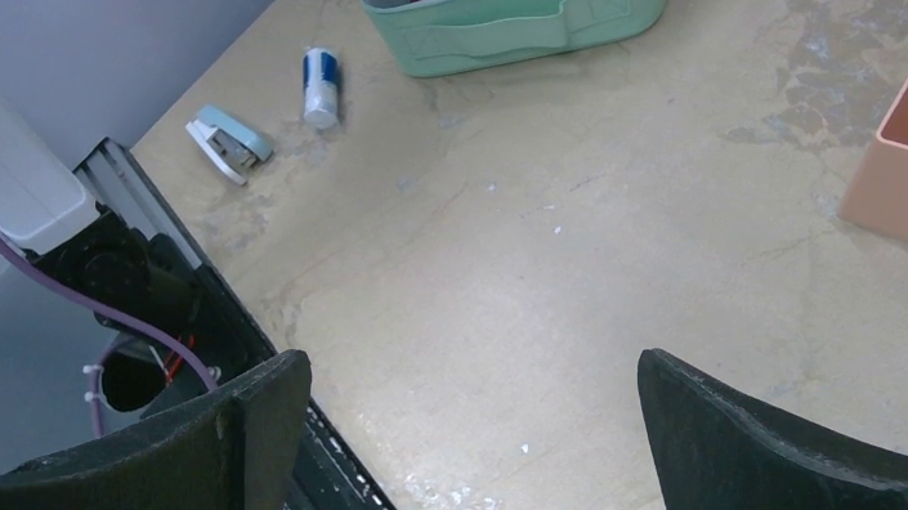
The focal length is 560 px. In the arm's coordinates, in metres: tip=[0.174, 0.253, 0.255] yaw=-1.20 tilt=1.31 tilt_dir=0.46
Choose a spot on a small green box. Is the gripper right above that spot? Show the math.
Small green box: at (493, 23)
Spot straight below the gripper: (603, 464)
Error right in the image ≈ -0.048 m
Error up in the image ≈ 0.340 m
Image right, in the arm's axes = (cos(yaw), sin(yaw)) = (cos(-1.20), sin(-1.20)) = (0.362, -0.932)
Image up, in the arm's axes = (-sin(yaw), cos(yaw)) = (0.932, 0.362)
Move = error right * image right + error up * image up = -0.048 * (0.362, -0.932) + 0.340 * (0.932, 0.362) = (0.300, 0.168) m
Target = tip + move = (0.174, 0.253) + (0.300, 0.168) = (0.474, 0.421) m
Length of the move = sqrt(0.300^2 + 0.168^2) = 0.344 m
Lined up (within 0.02 m)? 0.344 >= 0.02, so no
